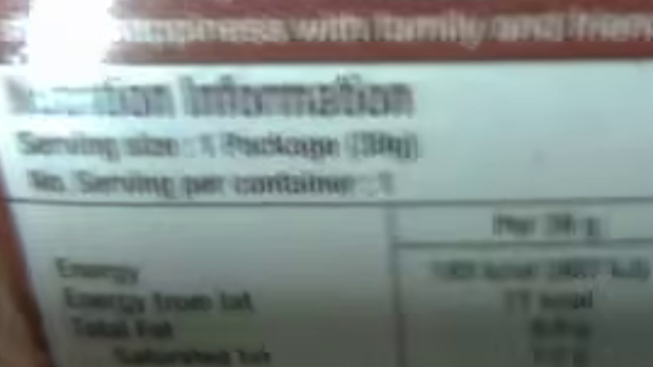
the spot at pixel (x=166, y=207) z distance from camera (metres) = 0.058
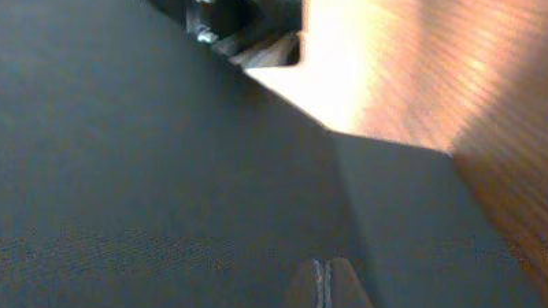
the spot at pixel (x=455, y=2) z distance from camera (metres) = 0.287
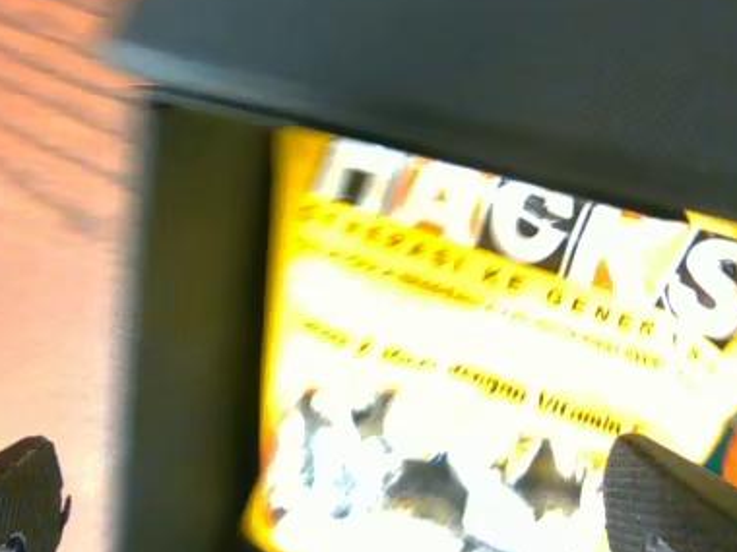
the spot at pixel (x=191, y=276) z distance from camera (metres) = 0.118
